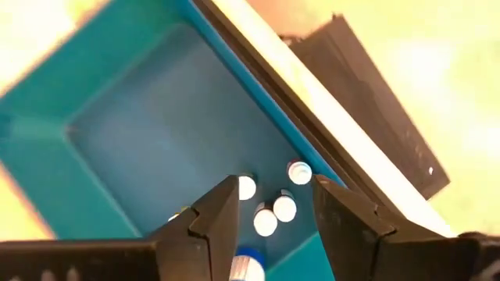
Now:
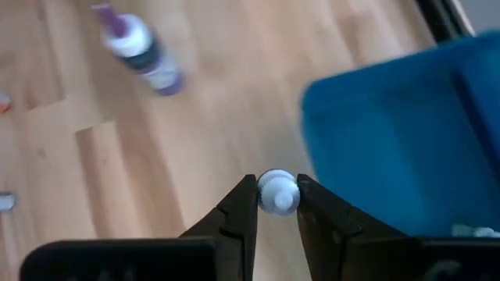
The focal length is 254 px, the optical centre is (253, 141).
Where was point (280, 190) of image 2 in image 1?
moved
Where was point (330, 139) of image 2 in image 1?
[99, 141]
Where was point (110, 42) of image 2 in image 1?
out of view
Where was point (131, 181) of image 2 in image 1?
out of view
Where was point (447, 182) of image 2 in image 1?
[224, 137]
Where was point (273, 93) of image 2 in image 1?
hidden
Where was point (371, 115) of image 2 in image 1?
[129, 99]
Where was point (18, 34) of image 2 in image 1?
out of view
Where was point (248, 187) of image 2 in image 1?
on the gripper
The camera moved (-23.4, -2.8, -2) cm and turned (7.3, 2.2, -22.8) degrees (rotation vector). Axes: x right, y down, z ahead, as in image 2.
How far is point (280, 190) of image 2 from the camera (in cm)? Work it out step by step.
Same point in image 1: it moved, so can't triangulate
Depth by eye: about 8.9 cm
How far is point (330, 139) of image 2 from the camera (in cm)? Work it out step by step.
Same point in image 1: (99, 141)
Lens distortion: small
Without the rotation = (99, 141) rotated by (-7.3, -2.2, 22.8) degrees = (93, 110)
Shift in x = 93 - 330 = -237 px
Pixels from centre = 93 - 253 = -160 px
Depth = (focal length * move right - pixels from centre * move ahead) / shift = (254 * (-23.4) - (-160) * (-2)) / (-237) = (-5943.6 - 320) / (-237) = -6263.6 / (-237) = 26.4 cm
